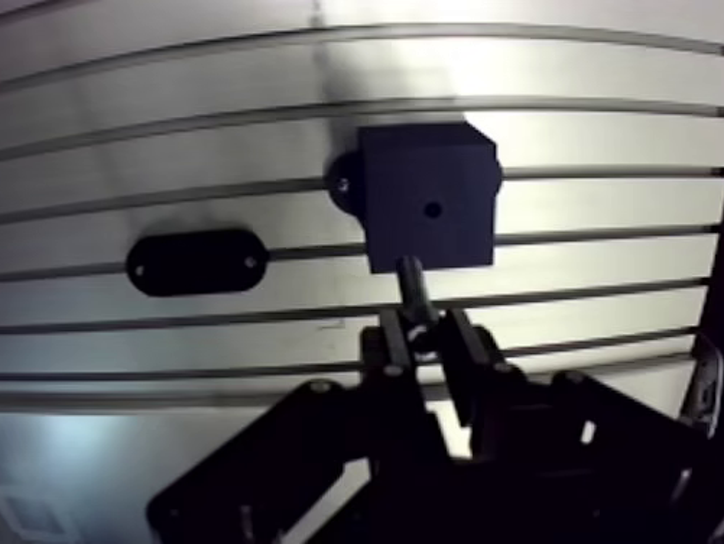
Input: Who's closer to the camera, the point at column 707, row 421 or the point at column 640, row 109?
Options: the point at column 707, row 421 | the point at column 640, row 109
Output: the point at column 640, row 109
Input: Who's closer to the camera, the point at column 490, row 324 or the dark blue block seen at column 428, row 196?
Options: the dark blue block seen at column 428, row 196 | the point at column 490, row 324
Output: the dark blue block seen at column 428, row 196
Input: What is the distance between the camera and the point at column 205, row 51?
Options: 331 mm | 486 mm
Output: 331 mm
